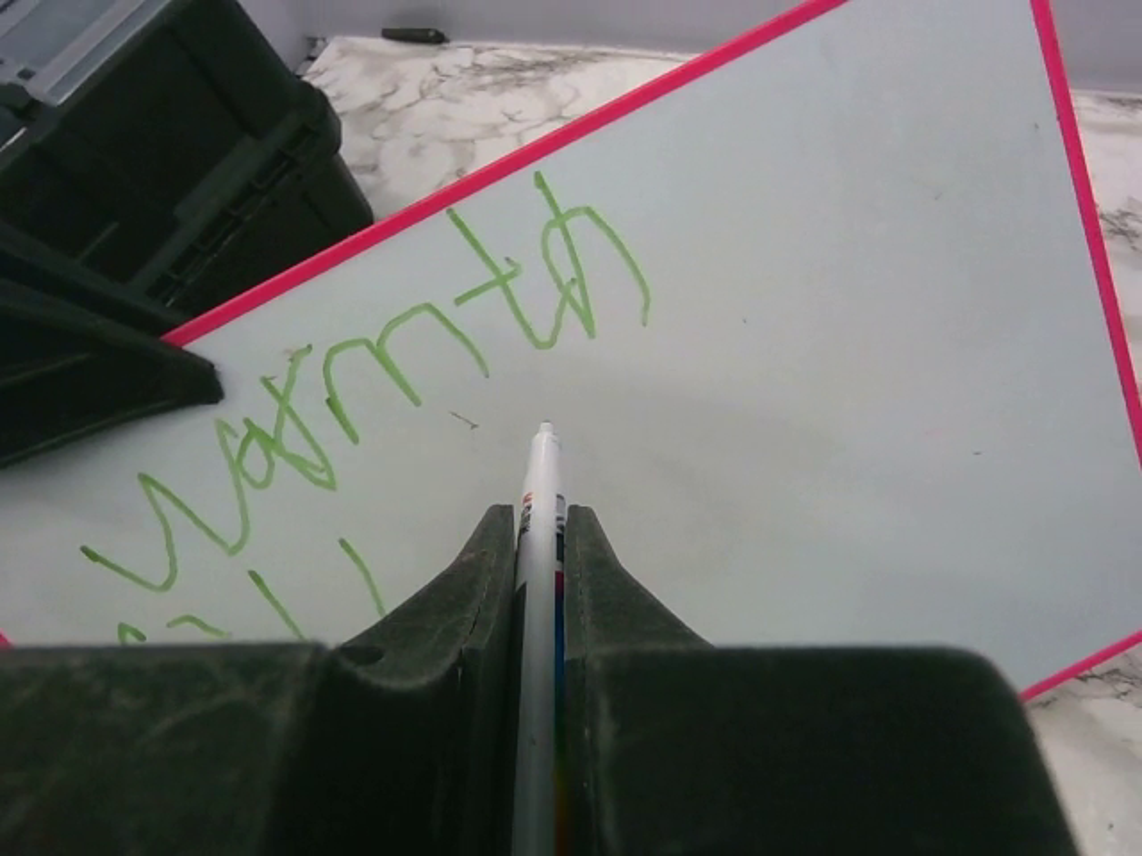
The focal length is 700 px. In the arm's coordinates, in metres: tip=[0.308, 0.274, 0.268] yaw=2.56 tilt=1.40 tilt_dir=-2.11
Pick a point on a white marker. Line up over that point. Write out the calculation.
White marker: at (539, 478)
Spot straight below the gripper: (547, 524)
Gap right in the picture ≈ -0.002 m
Gap up in the picture ≈ 0.012 m
Picture right, in the arm's axes = (cos(yaw), sin(yaw)) = (cos(2.56), sin(2.56)) = (-0.836, 0.549)
Picture up, in the arm's axes = (-sin(yaw), cos(yaw)) = (-0.549, -0.836)
Move = gap right × picture right + gap up × picture up = -0.002 × (-0.836, 0.549) + 0.012 × (-0.549, -0.836) = (-0.005, -0.011) m
New position = tip + move = (0.308, 0.274) + (-0.005, -0.011) = (0.303, 0.263) m
Distance to move = √((-0.005)² + (-0.011)²) = 0.012 m
Lined up to begin with (within 0.02 m)? 0.012 < 0.02, so yes
